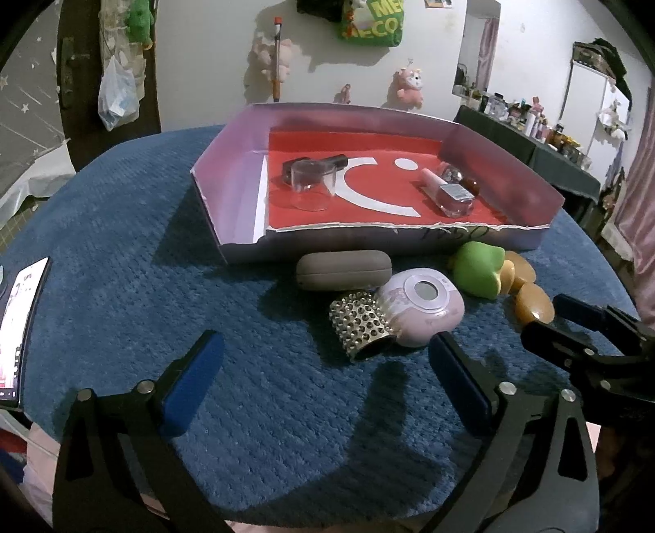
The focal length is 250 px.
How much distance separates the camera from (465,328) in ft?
0.458

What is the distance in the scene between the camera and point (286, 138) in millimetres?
293

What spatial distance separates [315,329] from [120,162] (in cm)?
43.7

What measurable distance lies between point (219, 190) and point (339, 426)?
15.6 centimetres

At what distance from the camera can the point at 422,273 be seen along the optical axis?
140mm

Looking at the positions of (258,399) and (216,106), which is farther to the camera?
(216,106)

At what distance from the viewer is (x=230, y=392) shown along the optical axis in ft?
0.344

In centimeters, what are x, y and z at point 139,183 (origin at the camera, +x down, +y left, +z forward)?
(-9.9, 23.5, 24.5)

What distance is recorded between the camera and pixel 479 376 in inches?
2.77

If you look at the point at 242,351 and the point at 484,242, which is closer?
the point at 242,351

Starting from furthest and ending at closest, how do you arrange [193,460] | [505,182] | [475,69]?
[475,69] → [505,182] → [193,460]

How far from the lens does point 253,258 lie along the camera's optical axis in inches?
5.99

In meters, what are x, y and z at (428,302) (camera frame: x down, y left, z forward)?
(0.021, -0.054, 0.124)

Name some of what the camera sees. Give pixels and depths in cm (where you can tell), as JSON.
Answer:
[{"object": "brown case", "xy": [342, 270], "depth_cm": 12.2}, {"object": "phone", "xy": [18, 328]}, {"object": "studded cuff", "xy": [358, 323], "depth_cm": 11.9}, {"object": "polish bottle", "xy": [450, 193], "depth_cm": 22.4}, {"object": "dark bottle", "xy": [327, 162], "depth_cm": 25.3}, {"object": "box", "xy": [229, 171], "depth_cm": 18.3}]

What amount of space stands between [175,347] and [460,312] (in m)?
0.160

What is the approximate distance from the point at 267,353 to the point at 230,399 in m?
0.032

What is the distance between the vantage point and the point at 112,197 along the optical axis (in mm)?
223

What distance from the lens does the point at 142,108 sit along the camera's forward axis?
2.725 ft
